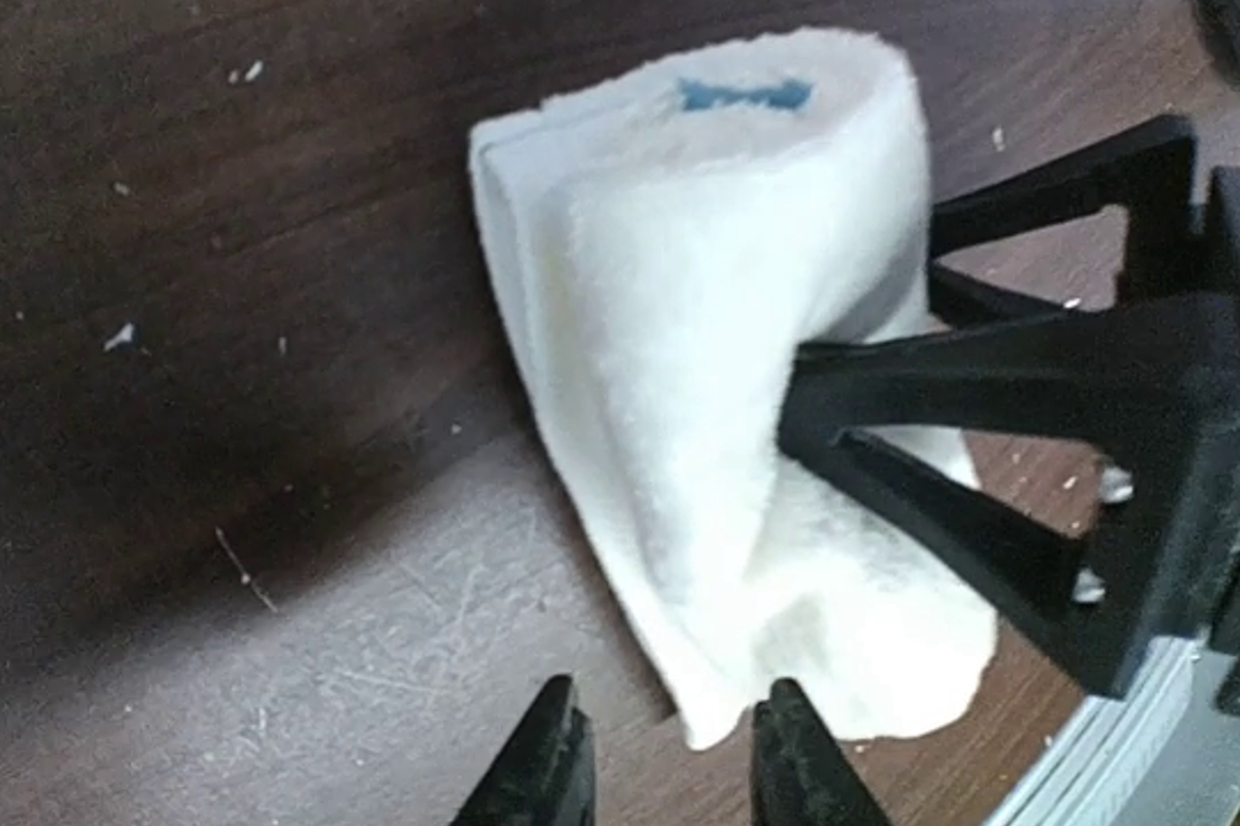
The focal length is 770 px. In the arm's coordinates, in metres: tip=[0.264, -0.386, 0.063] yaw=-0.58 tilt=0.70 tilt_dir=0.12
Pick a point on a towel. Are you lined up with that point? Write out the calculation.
Towel: at (715, 209)
Going straight down, the gripper lands at: (516, 589)
Gap right in the picture ≈ 0.004 m
Gap up in the picture ≈ 0.065 m
Picture right, in the arm's axes = (cos(yaw), sin(yaw)) = (cos(-0.58), sin(-0.58)) = (0.836, -0.548)
Picture up, in the arm's axes = (-sin(yaw), cos(yaw)) = (0.548, 0.836)
Move = gap right · picture right + gap up · picture up = 0.004 · (0.836, -0.548) + 0.065 · (0.548, 0.836) = (0.039, 0.052) m
Goal = tip + move = (0.264, -0.386) + (0.039, 0.052) = (0.303, -0.334) m
Distance to move = √(0.039² + 0.052²) = 0.065 m
Lined up (within 0.02 m)? 0.065 ≥ 0.02, so no
